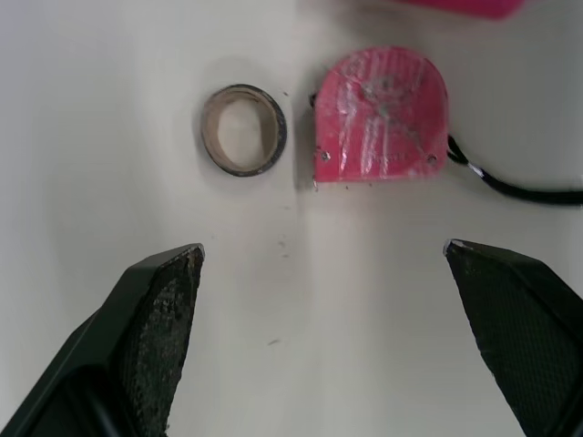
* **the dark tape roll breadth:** 4.0 cm
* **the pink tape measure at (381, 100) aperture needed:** 5.5 cm
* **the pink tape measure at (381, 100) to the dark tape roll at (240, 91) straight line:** 6.3 cm
